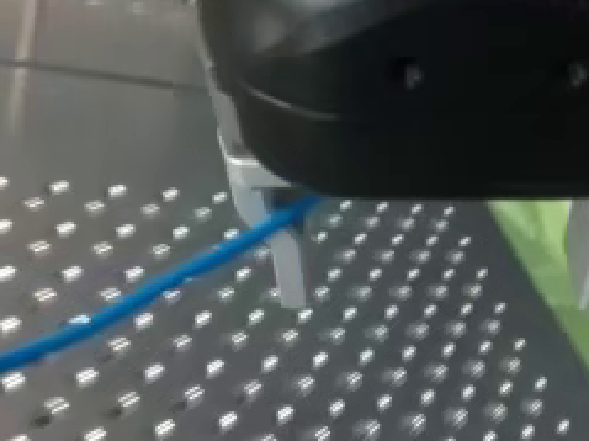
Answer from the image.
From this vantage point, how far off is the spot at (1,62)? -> roughly 12.6 inches
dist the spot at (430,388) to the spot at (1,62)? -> roughly 8.4 inches
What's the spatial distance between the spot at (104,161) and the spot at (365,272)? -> roughly 4.4 inches
